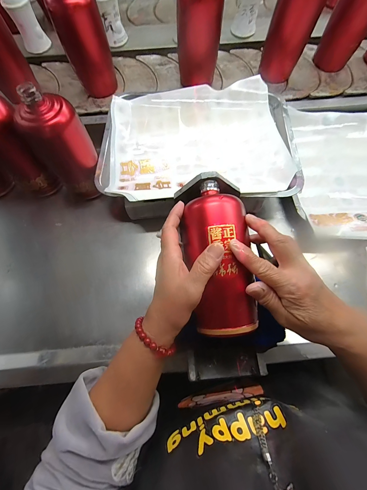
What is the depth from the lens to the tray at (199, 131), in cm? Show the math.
Edge pixels: (95, 173), (300, 165)
Physical span across the line of sight ≈ 38.0 cm
Apparent span = sqrt((300 - 95)^2 + (173 - 165)^2) = 205 px
Focal length ≈ 220 px
Distance = focal length * physical span / apparent span = 220 * 38.0 / 205 = 40.8 cm
